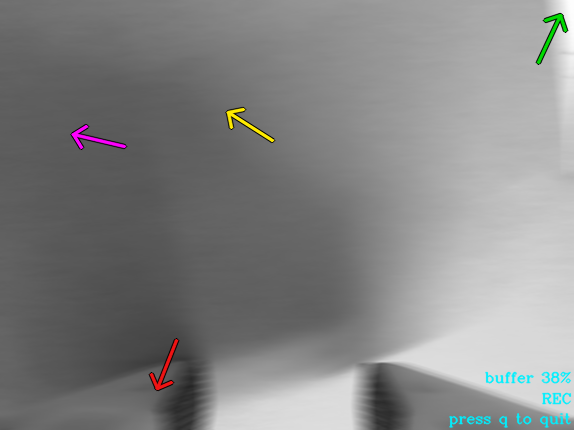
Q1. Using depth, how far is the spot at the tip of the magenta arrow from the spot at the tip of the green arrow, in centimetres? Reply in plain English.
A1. Approximately 9.4 cm.

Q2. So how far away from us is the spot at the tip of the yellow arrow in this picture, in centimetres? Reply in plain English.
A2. Looks like 8.0 cm.

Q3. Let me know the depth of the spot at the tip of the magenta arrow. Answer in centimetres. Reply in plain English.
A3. The camera is 7.5 cm from the spot at the tip of the magenta arrow.

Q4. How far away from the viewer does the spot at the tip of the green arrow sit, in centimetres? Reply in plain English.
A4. Estimated at 9.0 cm.

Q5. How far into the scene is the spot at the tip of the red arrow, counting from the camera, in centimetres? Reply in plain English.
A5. About 7.5 cm from the camera.

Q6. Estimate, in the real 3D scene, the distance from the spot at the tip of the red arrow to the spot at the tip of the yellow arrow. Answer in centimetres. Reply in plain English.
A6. I get 4.9 cm.

